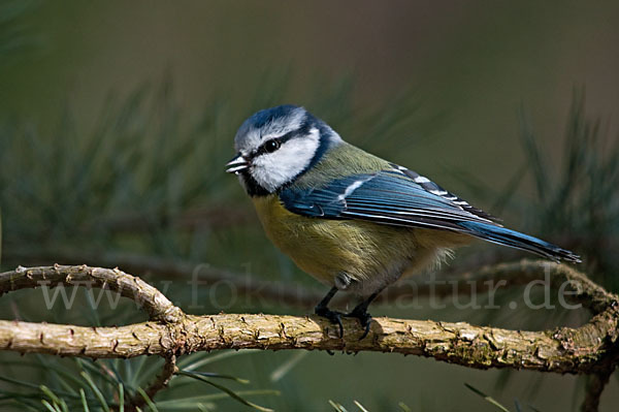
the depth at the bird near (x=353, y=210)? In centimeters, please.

28.7 centimeters

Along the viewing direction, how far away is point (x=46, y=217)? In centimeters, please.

30.6 centimeters

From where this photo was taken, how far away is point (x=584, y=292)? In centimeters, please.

24.0 centimeters

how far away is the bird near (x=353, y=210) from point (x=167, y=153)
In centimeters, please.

7.0 centimeters

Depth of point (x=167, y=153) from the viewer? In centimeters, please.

31.8 centimeters

